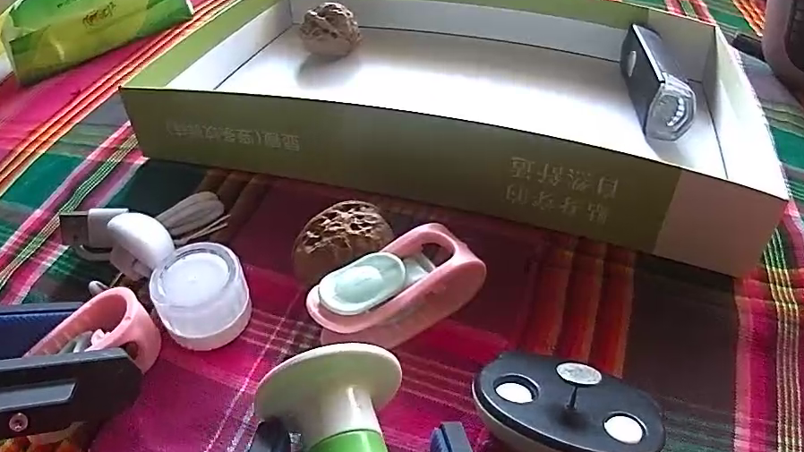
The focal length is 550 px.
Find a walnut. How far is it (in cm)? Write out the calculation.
Position in the image: (346, 231)
Endpoints: (293, 261), (381, 214)
Span in the image = sqrt((381 - 293)**2 + (261 - 214)**2) = 100 px
Real span ~ 2.7 cm
Distance from the camera = focal length * real span / span in the image = 550 * 2.7 / 100 = 14.8 cm
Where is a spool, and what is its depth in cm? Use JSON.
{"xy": [330, 393], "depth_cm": 11.5}
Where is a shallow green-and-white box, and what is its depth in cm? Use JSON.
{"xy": [484, 98], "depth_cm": 22.6}
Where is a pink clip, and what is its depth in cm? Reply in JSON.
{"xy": [449, 287], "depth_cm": 14.2}
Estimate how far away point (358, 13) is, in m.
0.281
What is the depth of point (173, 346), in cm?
15.6
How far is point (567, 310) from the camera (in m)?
0.151
